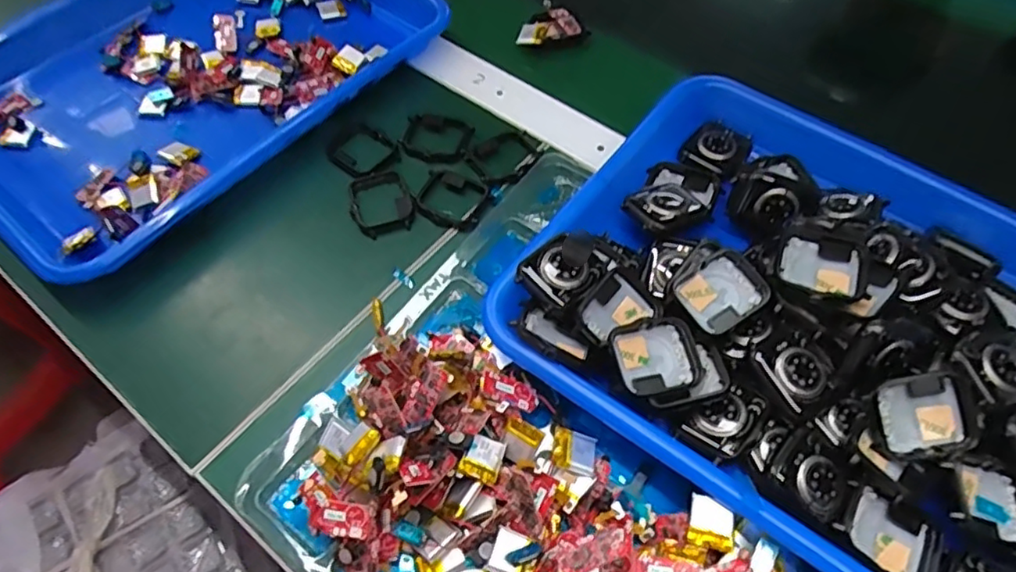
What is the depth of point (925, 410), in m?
0.278
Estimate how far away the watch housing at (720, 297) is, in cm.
31.6
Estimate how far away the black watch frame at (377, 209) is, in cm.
39.6
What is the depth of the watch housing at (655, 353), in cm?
30.0
